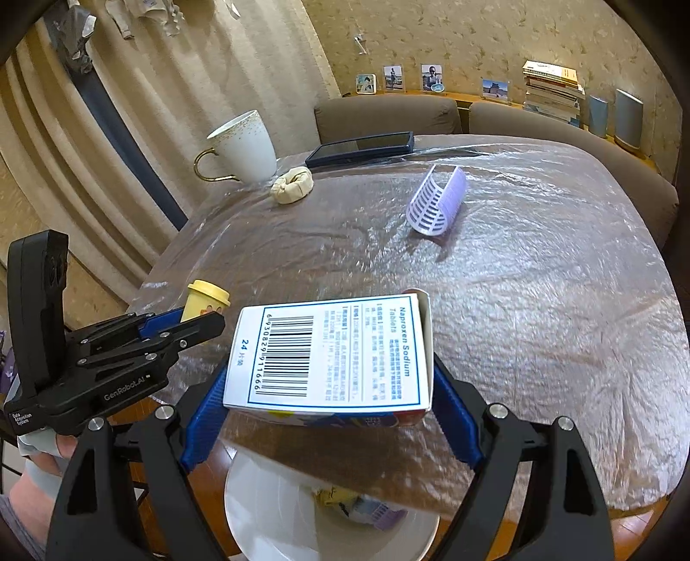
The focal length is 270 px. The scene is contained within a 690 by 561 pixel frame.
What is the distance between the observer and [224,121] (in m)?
1.10

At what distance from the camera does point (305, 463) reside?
142 millimetres

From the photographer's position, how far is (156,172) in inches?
39.61

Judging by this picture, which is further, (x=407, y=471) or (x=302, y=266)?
(x=302, y=266)

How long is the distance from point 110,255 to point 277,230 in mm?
1294

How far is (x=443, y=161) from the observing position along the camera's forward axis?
28.3cm

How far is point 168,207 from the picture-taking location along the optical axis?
112.7 cm

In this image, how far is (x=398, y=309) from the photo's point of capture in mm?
99

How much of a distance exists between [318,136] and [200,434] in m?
1.81

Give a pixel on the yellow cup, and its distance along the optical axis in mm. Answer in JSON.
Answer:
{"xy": [208, 297], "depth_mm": 181}

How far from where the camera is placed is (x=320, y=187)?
0.33m

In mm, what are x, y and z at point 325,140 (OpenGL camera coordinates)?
(-48, 970, -1524)

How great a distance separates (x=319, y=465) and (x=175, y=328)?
12.6 cm

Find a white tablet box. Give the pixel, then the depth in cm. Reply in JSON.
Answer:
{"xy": [337, 354], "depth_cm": 9.3}

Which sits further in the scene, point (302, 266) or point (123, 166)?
point (123, 166)

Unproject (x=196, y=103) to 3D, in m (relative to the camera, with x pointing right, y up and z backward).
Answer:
(-0.681, 0.938, -0.957)

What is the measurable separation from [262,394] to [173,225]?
1417 millimetres

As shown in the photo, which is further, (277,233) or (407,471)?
(277,233)

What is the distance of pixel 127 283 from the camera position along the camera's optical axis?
1.15 meters

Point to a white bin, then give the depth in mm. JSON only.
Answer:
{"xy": [255, 505], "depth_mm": 281}
